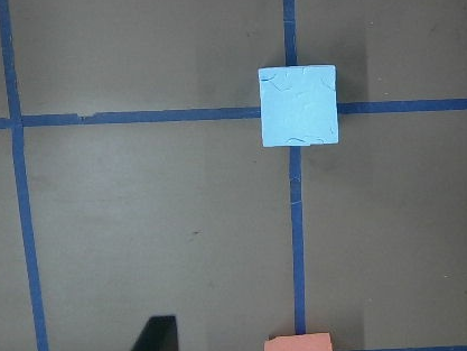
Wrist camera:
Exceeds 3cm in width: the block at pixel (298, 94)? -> yes
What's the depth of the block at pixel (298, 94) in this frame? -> Depth: 39.9cm.
